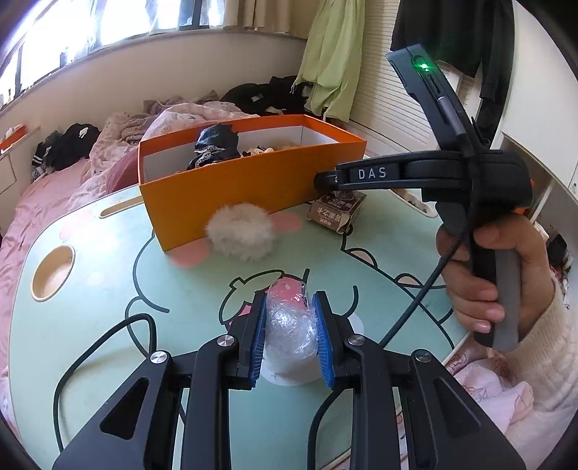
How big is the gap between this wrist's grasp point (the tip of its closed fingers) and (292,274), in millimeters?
42

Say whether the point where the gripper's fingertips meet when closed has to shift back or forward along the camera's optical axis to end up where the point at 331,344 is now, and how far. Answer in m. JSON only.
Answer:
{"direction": "back", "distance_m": 0.053}

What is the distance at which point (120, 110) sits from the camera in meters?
0.829

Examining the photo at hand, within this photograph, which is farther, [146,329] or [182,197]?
[182,197]

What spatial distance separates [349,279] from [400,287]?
4.5cm

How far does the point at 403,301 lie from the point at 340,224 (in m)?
0.088

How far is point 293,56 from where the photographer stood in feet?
3.650

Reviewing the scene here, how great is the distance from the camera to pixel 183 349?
118 mm

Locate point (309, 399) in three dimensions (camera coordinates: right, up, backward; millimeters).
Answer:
(12, -90, -103)

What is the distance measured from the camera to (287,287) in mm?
160

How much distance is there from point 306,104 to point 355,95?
11.21 inches

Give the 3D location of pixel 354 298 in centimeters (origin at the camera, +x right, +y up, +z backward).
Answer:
(4.9, -4.2, -15.7)

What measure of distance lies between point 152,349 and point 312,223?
0.582 ft

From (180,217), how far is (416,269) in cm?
21.2

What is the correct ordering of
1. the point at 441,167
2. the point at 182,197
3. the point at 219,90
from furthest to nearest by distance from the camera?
the point at 219,90
the point at 182,197
the point at 441,167

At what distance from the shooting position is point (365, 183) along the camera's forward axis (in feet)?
0.399

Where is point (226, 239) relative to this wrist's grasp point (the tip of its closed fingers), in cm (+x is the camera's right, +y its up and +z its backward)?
(-4.6, 3.7, -3.1)

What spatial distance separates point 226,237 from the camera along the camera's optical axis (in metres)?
0.160

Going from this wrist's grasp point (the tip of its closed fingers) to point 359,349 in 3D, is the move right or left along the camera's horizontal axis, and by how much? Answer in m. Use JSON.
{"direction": "right", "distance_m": 0.027}

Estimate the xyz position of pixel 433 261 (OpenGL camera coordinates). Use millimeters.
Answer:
(146, -20, -190)

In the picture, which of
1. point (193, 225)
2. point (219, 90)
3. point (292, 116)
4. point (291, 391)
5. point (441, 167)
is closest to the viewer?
point (441, 167)

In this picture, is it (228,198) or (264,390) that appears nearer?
(264,390)

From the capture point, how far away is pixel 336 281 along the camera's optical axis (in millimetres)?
168

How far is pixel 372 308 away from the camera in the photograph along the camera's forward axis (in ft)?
0.497

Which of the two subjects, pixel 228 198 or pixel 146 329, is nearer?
pixel 146 329

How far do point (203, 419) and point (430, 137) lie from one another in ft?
3.458

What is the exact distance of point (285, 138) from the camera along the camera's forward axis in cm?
30.7
